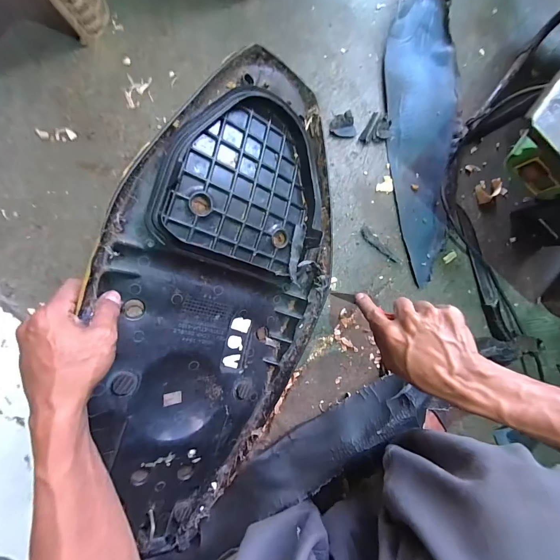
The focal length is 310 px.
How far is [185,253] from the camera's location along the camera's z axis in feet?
1.26

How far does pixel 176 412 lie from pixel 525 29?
862mm

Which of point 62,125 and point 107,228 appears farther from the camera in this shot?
point 62,125

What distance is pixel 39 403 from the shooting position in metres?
0.28

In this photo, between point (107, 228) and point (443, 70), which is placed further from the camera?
point (443, 70)

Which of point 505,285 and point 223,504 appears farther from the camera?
point 505,285

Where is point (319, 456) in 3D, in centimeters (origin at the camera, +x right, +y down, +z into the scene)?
(6.3, 27.1, 45.8)

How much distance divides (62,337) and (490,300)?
62.6cm

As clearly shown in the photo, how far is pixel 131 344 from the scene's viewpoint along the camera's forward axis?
0.38 meters

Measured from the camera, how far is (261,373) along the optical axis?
477 mm

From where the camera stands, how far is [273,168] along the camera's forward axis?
440 mm

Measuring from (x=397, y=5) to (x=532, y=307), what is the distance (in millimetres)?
577

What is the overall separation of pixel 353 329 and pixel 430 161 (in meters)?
0.32

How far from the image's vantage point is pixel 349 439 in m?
0.46

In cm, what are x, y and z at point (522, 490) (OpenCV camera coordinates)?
(13.6, 11.8, 15.9)

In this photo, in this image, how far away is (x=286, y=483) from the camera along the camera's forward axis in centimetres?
44.9

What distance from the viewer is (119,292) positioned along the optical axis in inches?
14.27

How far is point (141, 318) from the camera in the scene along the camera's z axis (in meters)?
0.39

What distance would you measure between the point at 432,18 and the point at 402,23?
0.183 ft

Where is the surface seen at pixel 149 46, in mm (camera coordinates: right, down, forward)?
(-191, -347, 476)

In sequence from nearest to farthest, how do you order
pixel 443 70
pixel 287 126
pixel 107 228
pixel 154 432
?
pixel 107 228, pixel 154 432, pixel 287 126, pixel 443 70

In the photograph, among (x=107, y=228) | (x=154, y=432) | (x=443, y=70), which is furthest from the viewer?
(x=443, y=70)

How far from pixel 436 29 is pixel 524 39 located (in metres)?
0.17
